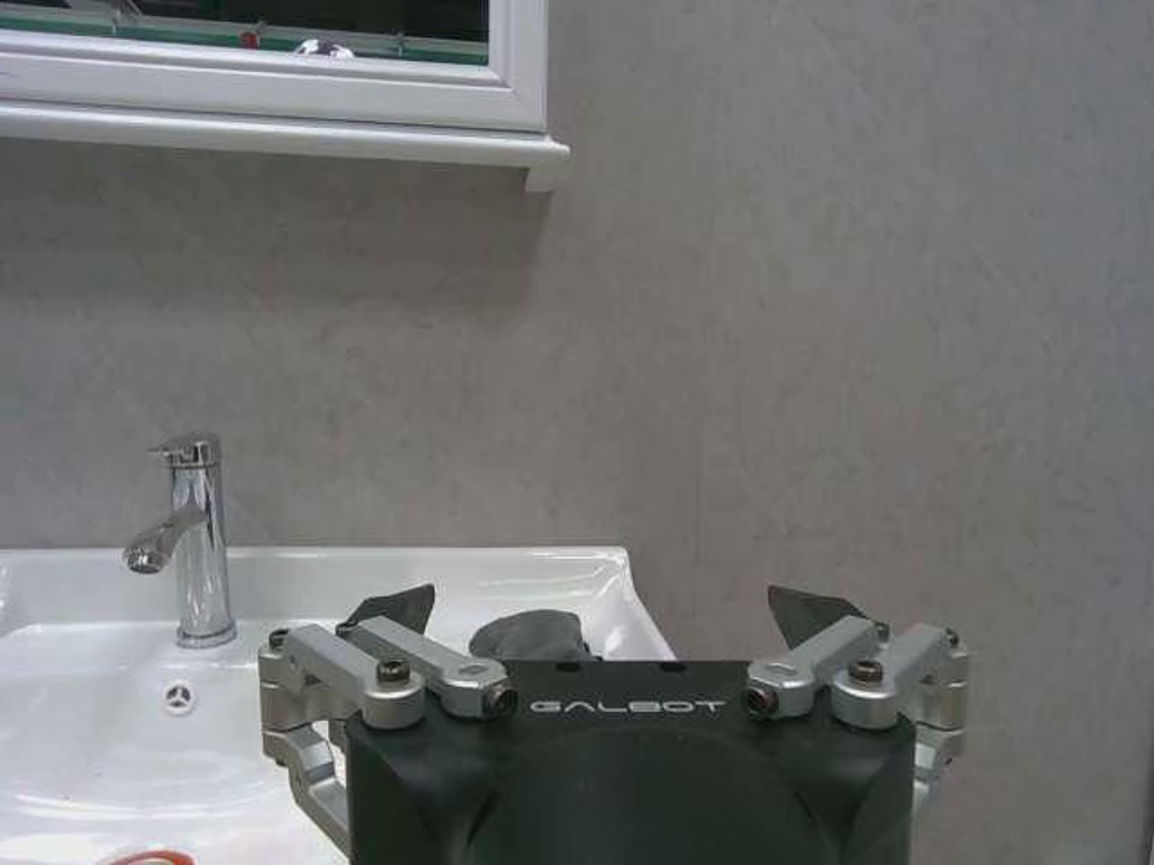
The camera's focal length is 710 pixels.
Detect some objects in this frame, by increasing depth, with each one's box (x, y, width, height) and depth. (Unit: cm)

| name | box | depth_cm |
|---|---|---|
| gray cloth | [469, 609, 126, 52] | 57.0 |
| white sink | [0, 548, 673, 317] | 58.4 |
| chrome faucet | [124, 434, 112, 215] | 61.8 |

